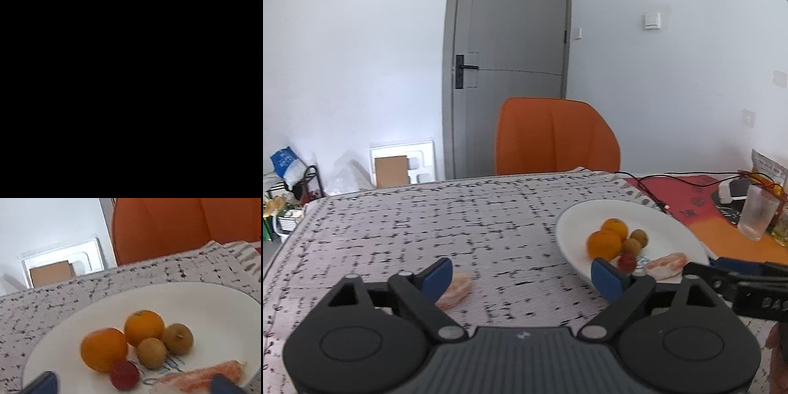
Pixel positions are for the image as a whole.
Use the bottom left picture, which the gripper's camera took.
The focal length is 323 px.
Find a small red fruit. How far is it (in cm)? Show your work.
Pixel: (124, 375)
Endpoints: (116, 363), (133, 389)
Size in pixels = √((133 − 116)² + (389 − 363)²) = 31 px
Actual size ≈ 2.4 cm
Distance from the camera = focal length × actual size / size in pixels = 323 × 2.4 / 31 = 25.0 cm
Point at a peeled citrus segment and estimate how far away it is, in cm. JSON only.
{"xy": [198, 380], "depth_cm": 20.8}
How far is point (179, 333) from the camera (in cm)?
26.6
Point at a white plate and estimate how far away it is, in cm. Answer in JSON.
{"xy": [231, 317], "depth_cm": 27.2}
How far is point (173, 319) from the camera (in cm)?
31.3
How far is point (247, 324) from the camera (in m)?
0.25
